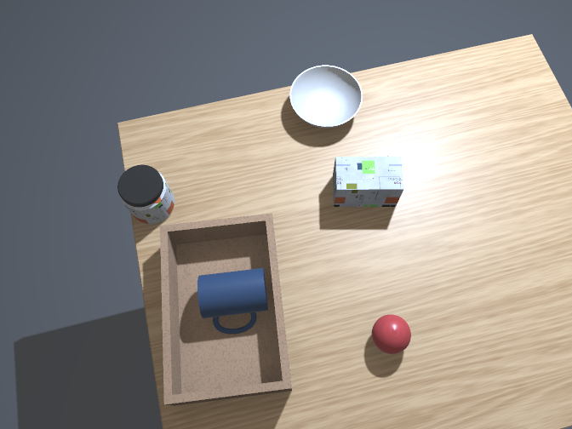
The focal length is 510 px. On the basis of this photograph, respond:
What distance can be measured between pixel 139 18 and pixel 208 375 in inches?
74.14

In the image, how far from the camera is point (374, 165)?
942mm

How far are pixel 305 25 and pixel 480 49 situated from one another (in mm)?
1260

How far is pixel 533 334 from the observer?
903 millimetres

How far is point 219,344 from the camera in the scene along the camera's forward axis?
905 millimetres

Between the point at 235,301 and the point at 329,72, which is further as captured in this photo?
the point at 329,72

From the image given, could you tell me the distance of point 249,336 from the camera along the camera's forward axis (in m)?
0.909

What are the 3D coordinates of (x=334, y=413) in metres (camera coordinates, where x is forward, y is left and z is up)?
(0.862, -0.081, -0.336)

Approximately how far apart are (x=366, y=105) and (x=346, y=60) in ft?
3.865

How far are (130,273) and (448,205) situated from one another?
1.244 meters

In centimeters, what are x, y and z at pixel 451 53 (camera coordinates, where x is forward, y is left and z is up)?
(113.4, -37.0, 36.0)

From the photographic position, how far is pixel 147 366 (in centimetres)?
173.0

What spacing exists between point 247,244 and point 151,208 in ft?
0.618

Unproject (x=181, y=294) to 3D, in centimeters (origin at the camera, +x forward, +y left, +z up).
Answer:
(94.0, 19.0, -14.7)

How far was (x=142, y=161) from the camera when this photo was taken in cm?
104.7

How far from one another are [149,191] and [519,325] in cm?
70.5

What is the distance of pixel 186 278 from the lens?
0.951 meters

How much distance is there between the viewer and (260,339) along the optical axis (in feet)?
2.976

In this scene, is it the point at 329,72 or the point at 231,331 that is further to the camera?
the point at 329,72

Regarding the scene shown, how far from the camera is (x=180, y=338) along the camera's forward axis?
91.1 centimetres
